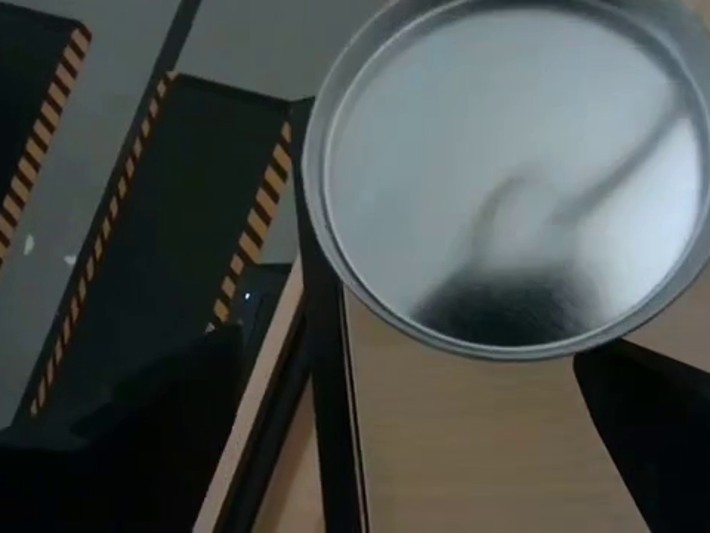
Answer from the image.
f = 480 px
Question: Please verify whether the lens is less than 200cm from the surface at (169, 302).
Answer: yes

